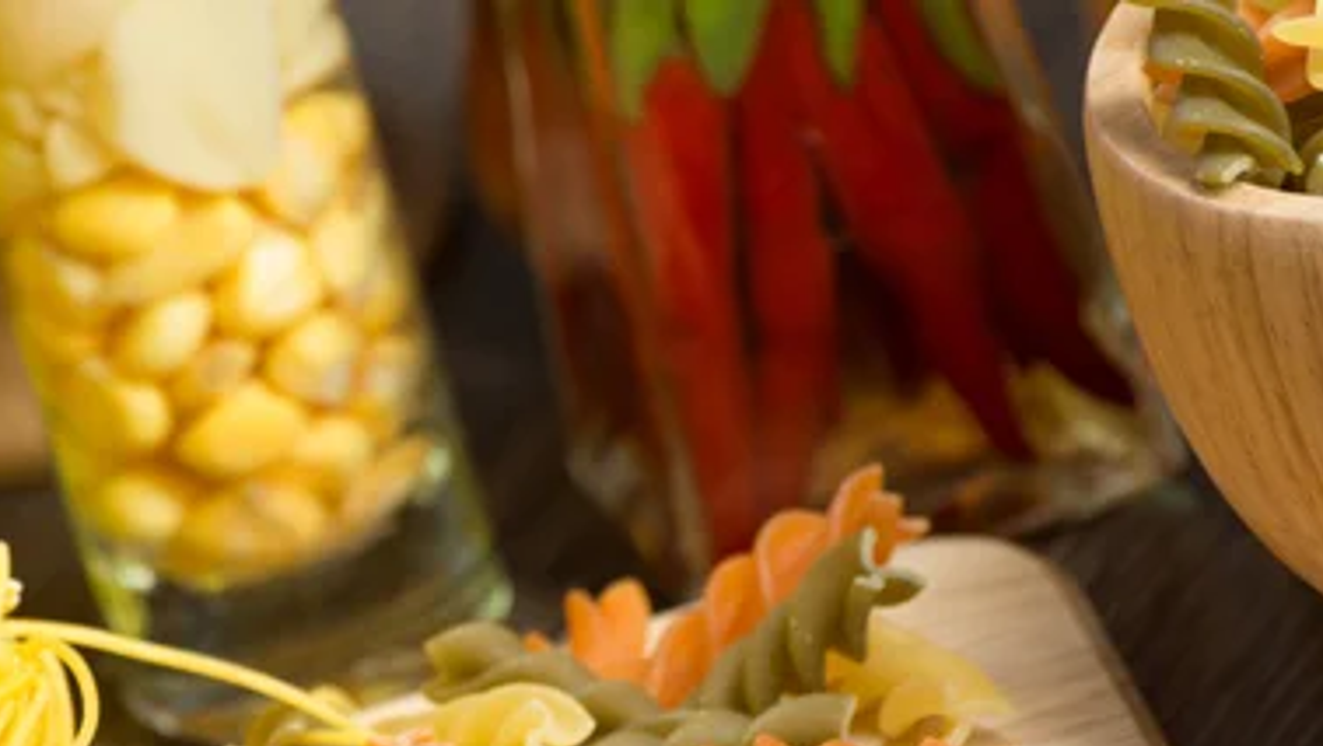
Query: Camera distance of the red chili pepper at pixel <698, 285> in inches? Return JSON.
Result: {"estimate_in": 21.4}
